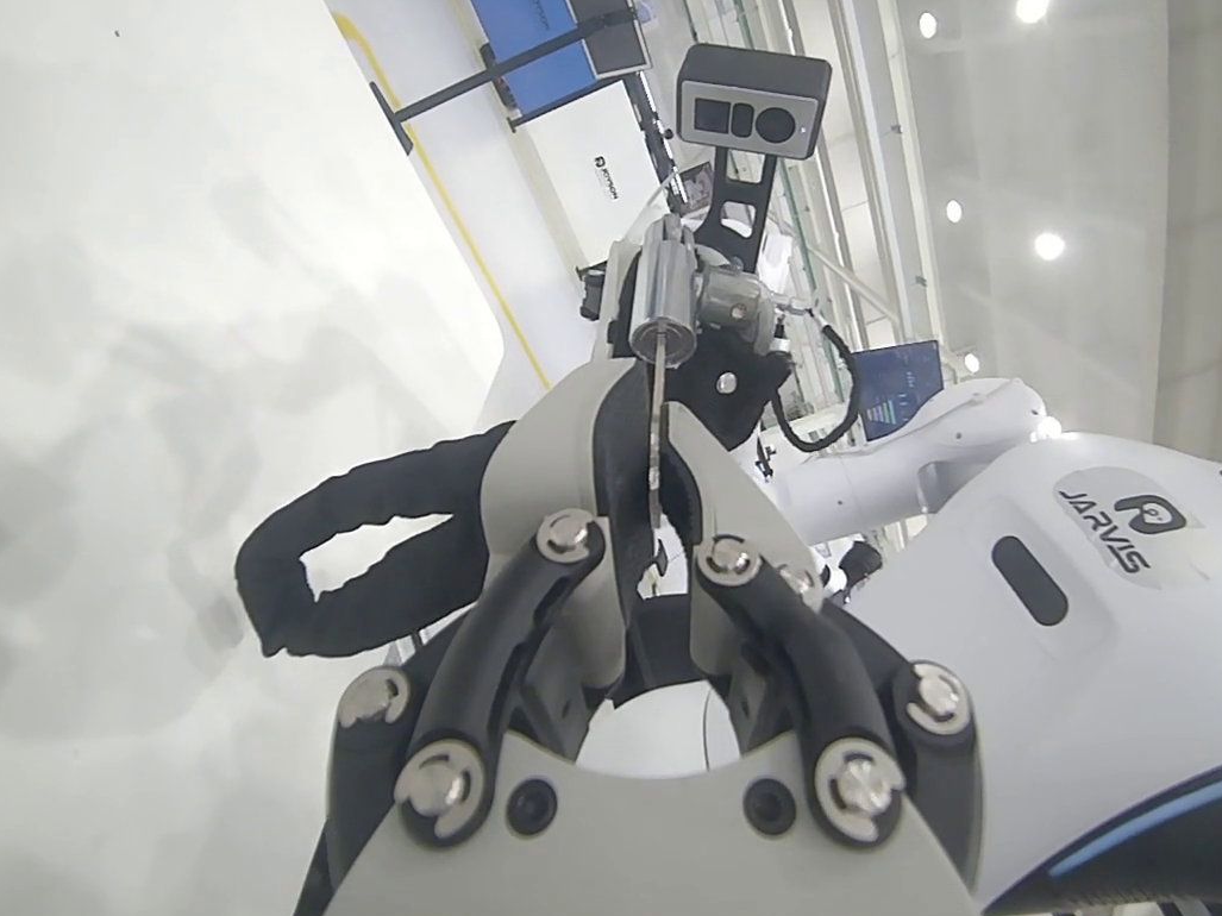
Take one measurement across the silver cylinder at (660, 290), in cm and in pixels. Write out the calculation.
Physical size ≈ 1.8 cm
Edge pixels: (636, 289), (695, 292)
Size in pixels = sqrt((695 - 636)^2 + (292 - 289)^2) = 59 px
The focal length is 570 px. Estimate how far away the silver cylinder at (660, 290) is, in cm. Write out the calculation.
Distance from the camera = focal length * physical size / size in pixels = 570 * 1.8 / 59 = 17.4 cm
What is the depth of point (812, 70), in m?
0.245
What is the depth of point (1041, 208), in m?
4.375
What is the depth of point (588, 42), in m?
2.259
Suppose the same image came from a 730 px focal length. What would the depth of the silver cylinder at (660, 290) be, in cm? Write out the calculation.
Distance from the camera = focal length * physical size / size in pixels = 730 * 1.8 / 59 = 22.3 cm
